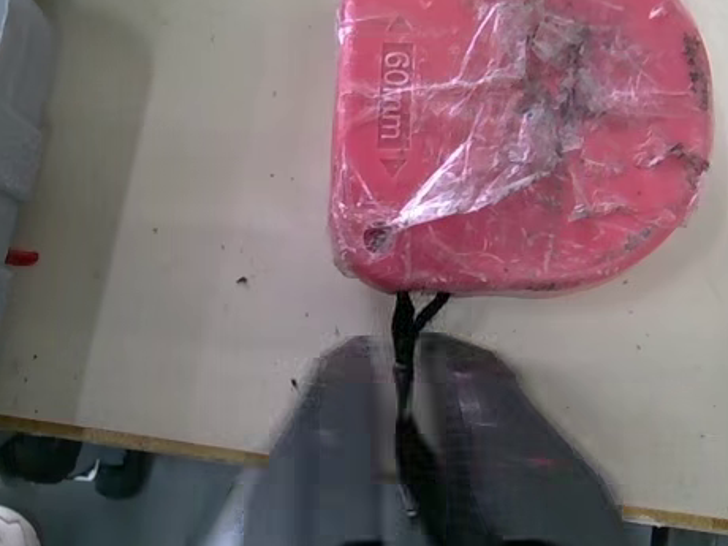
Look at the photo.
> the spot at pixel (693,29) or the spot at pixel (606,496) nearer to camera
spot at pixel (606,496)
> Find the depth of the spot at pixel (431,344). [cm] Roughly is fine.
10
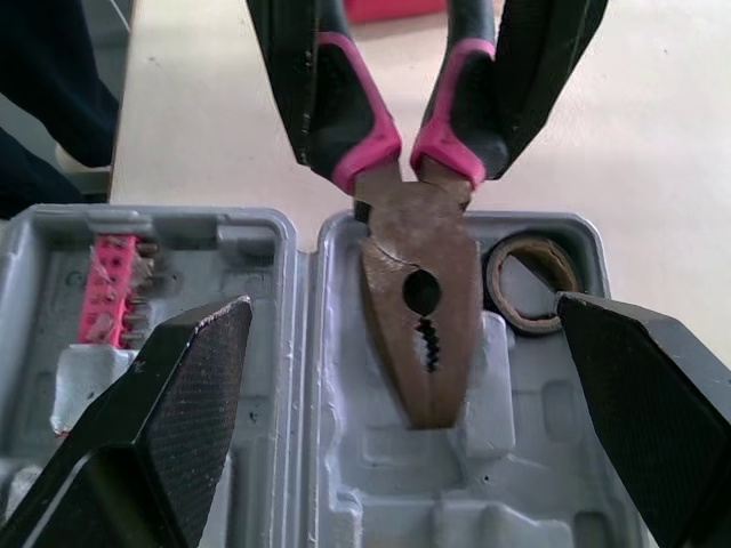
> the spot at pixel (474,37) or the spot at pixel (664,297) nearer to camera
spot at pixel (474,37)
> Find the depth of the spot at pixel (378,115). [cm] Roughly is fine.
10
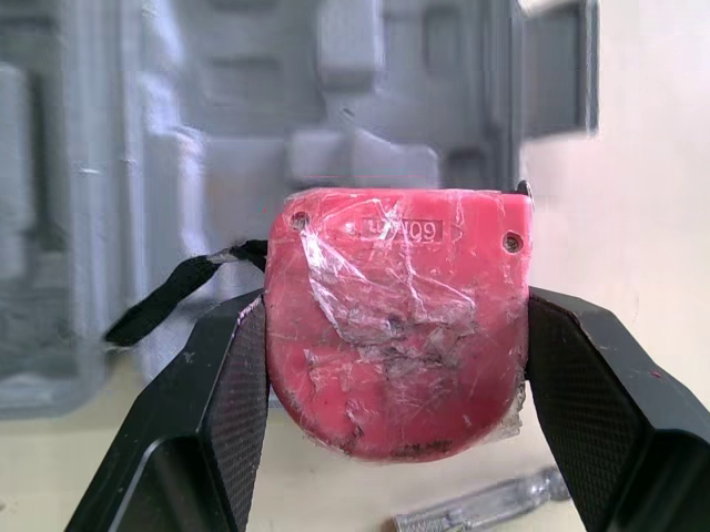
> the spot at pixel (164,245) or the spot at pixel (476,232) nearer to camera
spot at pixel (476,232)
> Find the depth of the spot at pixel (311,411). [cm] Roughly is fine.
9
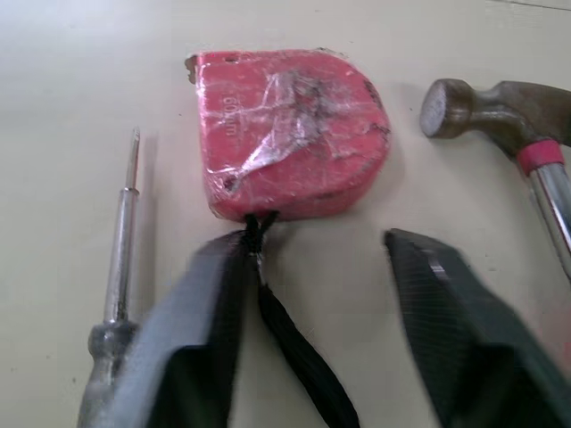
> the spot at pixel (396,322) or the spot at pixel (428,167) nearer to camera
spot at pixel (396,322)
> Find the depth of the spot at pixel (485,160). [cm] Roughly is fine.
12
